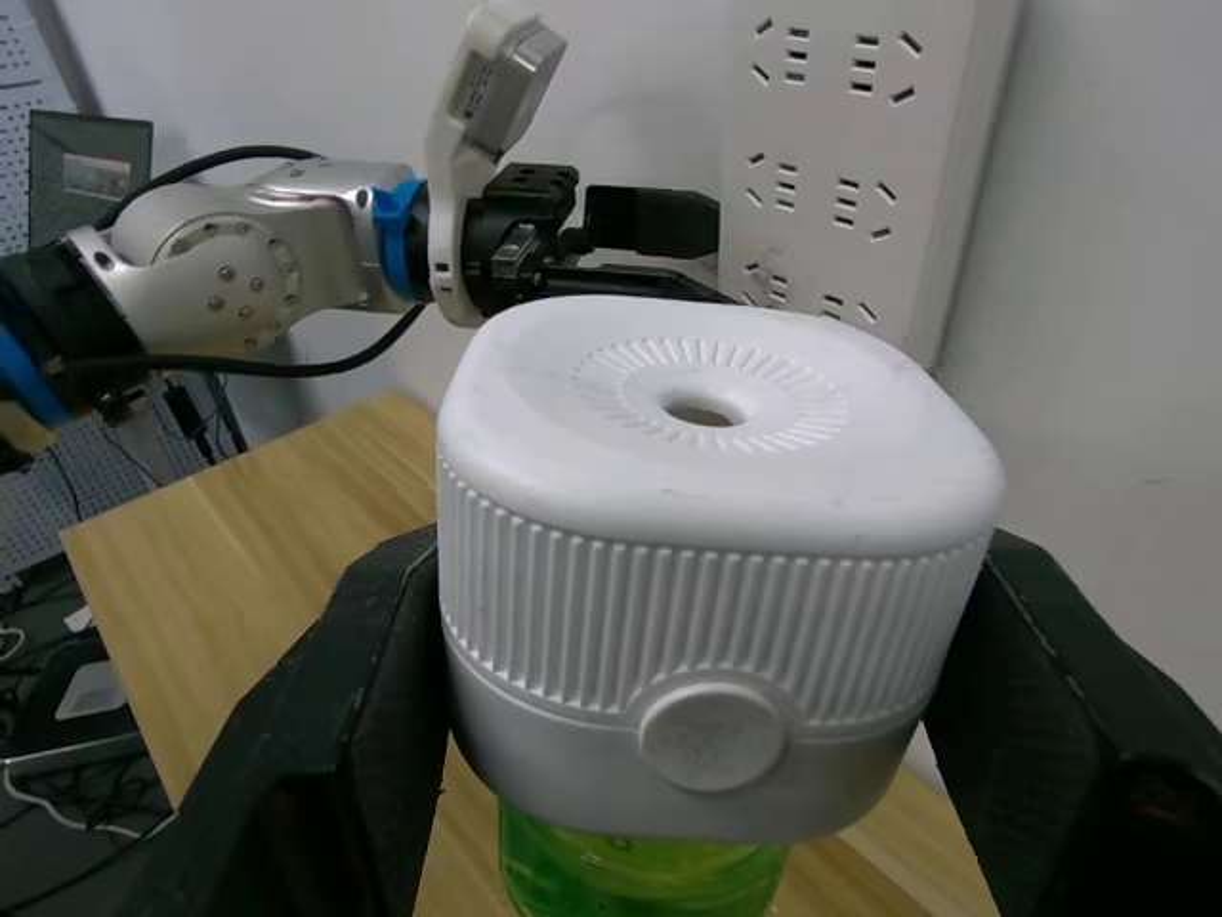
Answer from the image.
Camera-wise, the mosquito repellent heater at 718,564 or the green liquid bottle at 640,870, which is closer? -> The mosquito repellent heater
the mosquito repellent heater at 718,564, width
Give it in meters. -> 0.050m
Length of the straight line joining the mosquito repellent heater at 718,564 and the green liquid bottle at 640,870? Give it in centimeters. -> 4.3cm
